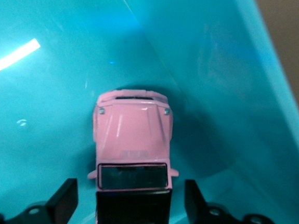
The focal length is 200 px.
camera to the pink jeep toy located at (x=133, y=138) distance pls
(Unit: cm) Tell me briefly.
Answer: 13.1 cm, roughly.
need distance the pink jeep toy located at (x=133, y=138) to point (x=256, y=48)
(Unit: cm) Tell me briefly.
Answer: 8.6 cm
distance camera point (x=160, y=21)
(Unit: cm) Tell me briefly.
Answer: 11.6 cm from the camera.
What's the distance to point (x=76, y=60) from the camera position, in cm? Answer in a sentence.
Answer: Its depth is about 14.0 cm.
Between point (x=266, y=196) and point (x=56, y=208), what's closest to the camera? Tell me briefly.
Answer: point (x=56, y=208)
